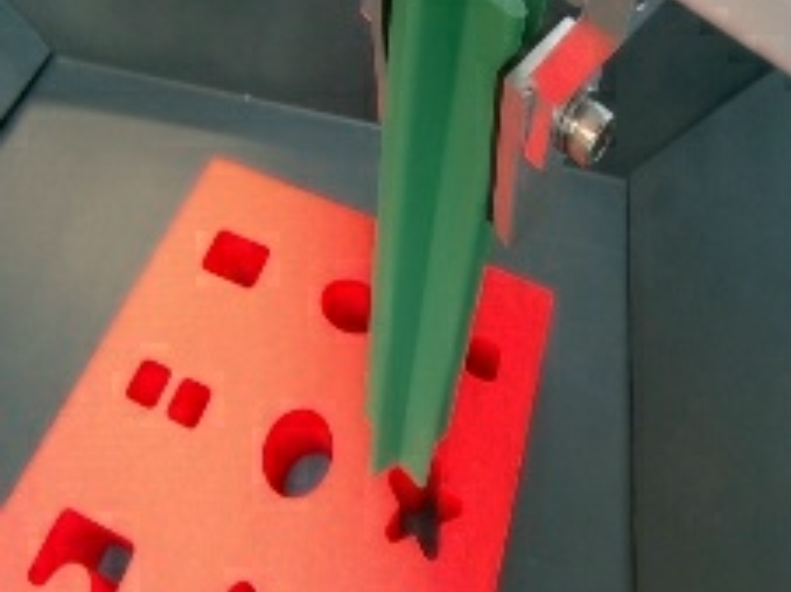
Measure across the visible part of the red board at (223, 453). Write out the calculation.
True size ≈ 23.3 cm
Edge pixels: (56, 420), (508, 512)
Size in the image = sqrt((508 - 56)^2 + (512 - 420)^2) = 461 px
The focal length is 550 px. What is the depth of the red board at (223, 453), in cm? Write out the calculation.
Depth = focal length * true size / size in the image = 550 * 23.3 / 461 = 27.8 cm
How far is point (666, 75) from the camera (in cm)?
38.4
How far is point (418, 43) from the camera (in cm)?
12.0
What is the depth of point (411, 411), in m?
0.197
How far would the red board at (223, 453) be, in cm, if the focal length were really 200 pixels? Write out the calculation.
Depth = focal length * true size / size in the image = 200 * 23.3 / 461 = 10.1 cm
